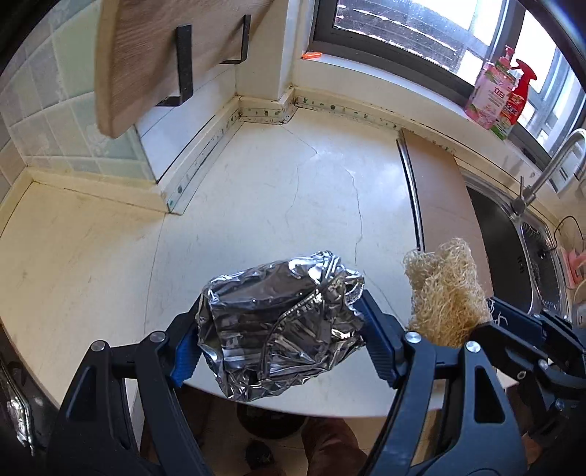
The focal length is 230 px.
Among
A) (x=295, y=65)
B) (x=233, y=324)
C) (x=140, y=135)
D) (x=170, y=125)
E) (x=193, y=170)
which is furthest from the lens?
(x=295, y=65)

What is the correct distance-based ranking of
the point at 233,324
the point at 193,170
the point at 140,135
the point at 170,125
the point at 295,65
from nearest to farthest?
the point at 233,324 < the point at 140,135 < the point at 170,125 < the point at 193,170 < the point at 295,65

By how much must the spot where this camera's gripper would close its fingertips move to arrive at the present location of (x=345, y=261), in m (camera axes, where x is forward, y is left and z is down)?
(0.117, -0.064, 0.000)

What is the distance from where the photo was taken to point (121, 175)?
0.229m

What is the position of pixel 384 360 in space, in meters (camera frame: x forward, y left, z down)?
(0.074, -0.038, 0.052)

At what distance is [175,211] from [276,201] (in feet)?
0.428

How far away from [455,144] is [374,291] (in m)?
0.487

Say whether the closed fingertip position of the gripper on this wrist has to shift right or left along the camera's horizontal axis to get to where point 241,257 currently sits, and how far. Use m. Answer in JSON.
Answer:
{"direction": "left", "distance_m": 0.050}

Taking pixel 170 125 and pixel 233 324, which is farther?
pixel 170 125

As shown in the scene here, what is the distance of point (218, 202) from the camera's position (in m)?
0.272

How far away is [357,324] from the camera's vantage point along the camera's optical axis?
9.7cm

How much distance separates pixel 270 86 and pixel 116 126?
1.092 ft

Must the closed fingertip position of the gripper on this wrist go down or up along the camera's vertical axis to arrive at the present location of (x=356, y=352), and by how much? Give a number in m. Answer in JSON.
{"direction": "down", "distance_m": 0.088}

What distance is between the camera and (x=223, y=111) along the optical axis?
326 millimetres

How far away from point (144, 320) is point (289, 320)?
183 mm

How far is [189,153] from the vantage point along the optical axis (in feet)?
0.868

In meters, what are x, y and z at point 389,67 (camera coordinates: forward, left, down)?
(0.432, -0.262, -0.427)

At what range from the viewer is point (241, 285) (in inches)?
3.88

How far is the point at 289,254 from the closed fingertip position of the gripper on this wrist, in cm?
11.4

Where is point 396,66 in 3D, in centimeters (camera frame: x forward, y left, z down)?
(42.6, -28.3, -43.3)

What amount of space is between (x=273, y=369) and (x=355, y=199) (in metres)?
0.256

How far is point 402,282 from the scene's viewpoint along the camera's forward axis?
240 millimetres

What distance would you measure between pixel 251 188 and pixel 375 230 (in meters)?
0.171

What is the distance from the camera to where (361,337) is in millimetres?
98

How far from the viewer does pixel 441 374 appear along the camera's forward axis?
6.1cm

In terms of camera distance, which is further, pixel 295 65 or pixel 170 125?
pixel 295 65

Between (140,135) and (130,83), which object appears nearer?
(130,83)
